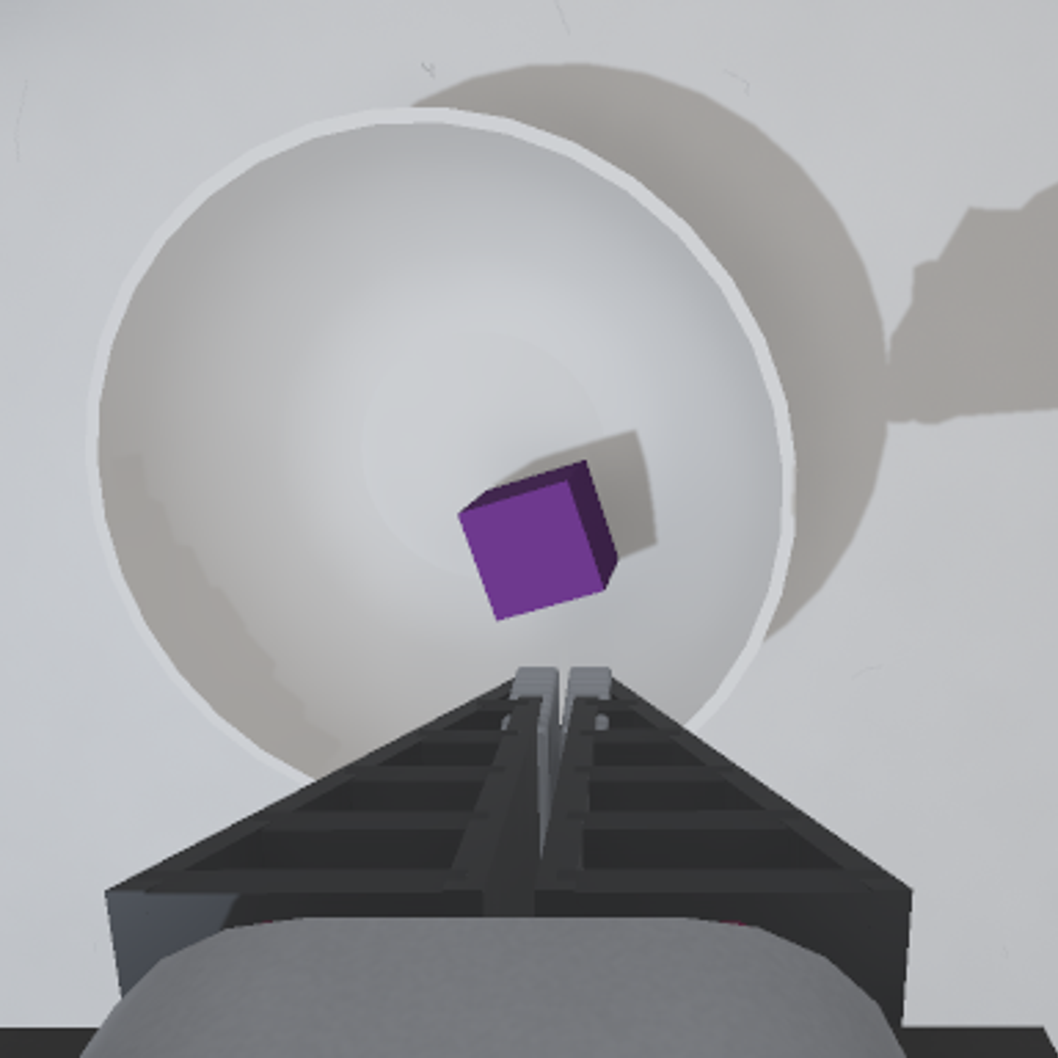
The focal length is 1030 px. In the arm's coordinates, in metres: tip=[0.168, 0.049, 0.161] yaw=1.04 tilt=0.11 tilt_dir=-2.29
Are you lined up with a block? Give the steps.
Block: at (541, 541)
Where the gripper would land: (649, 523)
Error right in the picture ≈ -0.023 m
Error up in the picture ≈ 0.002 m
Picture right, in the arm's axes = (cos(yaw), sin(yaw)) = (cos(1.04), sin(1.04)) = (0.506, 0.862)
Picture up, in the arm's axes = (-sin(yaw), cos(yaw)) = (-0.862, 0.506)
Move = error right · picture right + error up · picture up = -0.023 · (0.506, 0.862) + 0.002 · (-0.862, 0.506) = (-0.013, -0.019) m
New position = tip + move = (0.168, 0.049) + (-0.013, -0.019) = (0.155, 0.030) m
Distance to move = √((-0.013)² + (-0.019)²) = 0.023 m
Lined up (within 0.02 m)? 0.023 ≥ 0.02, so no
